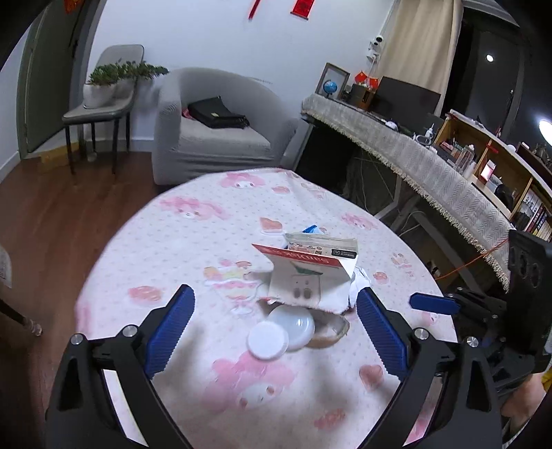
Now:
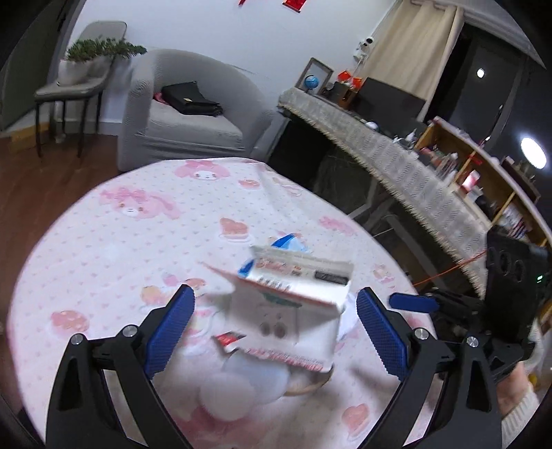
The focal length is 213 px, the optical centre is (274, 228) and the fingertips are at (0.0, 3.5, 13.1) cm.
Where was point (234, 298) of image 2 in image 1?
[273, 273]
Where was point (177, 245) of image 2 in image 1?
[227, 238]
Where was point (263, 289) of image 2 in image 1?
[294, 263]
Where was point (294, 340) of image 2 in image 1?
[317, 299]
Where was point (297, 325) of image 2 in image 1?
[320, 288]
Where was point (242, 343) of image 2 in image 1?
[279, 302]
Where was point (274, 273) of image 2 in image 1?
[302, 251]
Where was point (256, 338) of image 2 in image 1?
[290, 299]
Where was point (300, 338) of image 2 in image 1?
[322, 298]
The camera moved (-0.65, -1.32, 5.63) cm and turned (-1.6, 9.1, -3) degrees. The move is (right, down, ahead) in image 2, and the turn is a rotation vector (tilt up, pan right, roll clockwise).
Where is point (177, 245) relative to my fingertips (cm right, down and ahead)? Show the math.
In image 1: (227, 238)
Lens distortion: too large to triangulate
Estimated depth ≈ 16.2 cm
Right of the camera ≈ -8.1 cm
Down from the camera ≈ 1.4 cm
Offset = (right, down, depth) - fingertips = (-8.1, 1.4, 16.2) - (0.0, 3.5, 13.1) = (-8.1, -2.1, 3.1) cm
Is that point where the fingertips would close? no
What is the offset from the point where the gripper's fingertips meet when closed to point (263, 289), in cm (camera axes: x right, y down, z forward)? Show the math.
In image 1: (294, 263)
Lens distortion: too large to triangulate
Estimated depth ≈ 12.8 cm
Right of the camera = (x - centre x) × depth / focal length = (263 - 274) × 12.8 / 213 = -0.7 cm
Down from the camera = (y - centre y) × depth / focal length = (289 - 228) × 12.8 / 213 = 3.7 cm
Offset = (right, down, depth) - fingertips = (-0.7, 3.7, 12.8) - (0.0, 3.5, 13.1) = (-0.7, 0.2, -0.3) cm
Is that point where the fingertips would close? yes
